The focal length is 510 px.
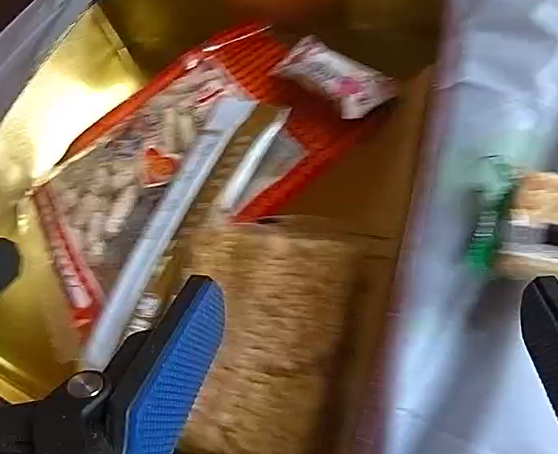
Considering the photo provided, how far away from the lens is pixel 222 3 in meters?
0.335

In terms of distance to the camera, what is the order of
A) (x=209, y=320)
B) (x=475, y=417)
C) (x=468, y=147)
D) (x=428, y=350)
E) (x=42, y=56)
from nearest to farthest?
(x=209, y=320)
(x=475, y=417)
(x=428, y=350)
(x=468, y=147)
(x=42, y=56)

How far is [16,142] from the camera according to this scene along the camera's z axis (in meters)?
0.323

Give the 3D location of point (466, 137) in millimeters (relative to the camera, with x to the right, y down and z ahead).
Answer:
(94, -44, 240)

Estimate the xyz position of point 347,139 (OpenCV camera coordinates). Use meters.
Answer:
(0.035, -0.045, 0.259)

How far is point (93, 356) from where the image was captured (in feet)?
0.772

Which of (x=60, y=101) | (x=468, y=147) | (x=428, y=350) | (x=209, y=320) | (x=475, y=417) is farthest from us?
(x=60, y=101)

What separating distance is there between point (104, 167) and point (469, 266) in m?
0.213

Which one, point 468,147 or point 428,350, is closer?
point 428,350

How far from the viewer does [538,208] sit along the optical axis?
0.626ft

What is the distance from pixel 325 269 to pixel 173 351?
0.119m

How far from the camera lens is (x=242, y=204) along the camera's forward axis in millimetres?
258

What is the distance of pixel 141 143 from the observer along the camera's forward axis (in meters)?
0.295

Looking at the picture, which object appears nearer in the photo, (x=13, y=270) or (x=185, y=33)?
(x=13, y=270)

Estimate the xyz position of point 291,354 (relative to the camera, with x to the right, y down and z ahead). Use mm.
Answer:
(4, 49, 192)

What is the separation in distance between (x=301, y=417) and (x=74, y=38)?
0.314m

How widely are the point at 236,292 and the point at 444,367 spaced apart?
0.090m

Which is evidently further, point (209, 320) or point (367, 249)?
point (367, 249)

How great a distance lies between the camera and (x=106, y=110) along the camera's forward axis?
35.8 cm

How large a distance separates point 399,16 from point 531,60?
0.088 metres

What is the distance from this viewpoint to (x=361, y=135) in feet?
0.855

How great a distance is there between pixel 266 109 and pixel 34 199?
171 mm

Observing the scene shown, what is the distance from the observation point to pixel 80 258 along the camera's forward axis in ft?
0.910
